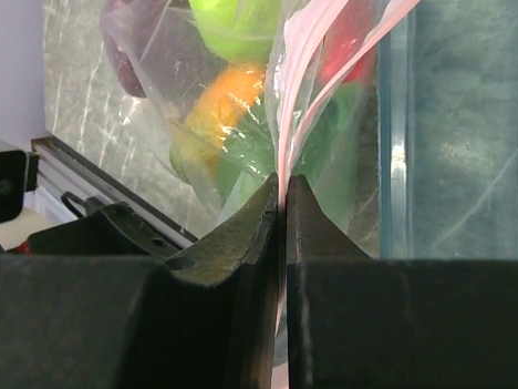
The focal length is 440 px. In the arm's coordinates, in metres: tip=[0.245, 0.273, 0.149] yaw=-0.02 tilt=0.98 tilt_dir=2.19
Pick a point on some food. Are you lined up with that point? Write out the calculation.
Food: pixel (238, 30)
Where the gripper would land if it went straight down: (452, 137)
Error right in the picture ≈ -0.083 m
Error up in the picture ≈ 0.058 m
Picture right, in the arm's axes = (cos(yaw), sin(yaw)) = (cos(-0.02), sin(-0.02)) = (1.000, -0.020)
Picture up, in the arm's axes = (-sin(yaw), cos(yaw)) = (0.020, 1.000)
Move = error right · picture right + error up · picture up = -0.083 · (1.000, -0.020) + 0.058 · (0.020, 1.000) = (-0.082, 0.060) m
New position = tip + move = (0.245, 0.273) + (-0.082, 0.060) = (0.163, 0.333) m
Distance to move = √((-0.082)² + 0.060²) = 0.102 m
Lined up (within 0.02 m)? 0.102 ≥ 0.02, so no
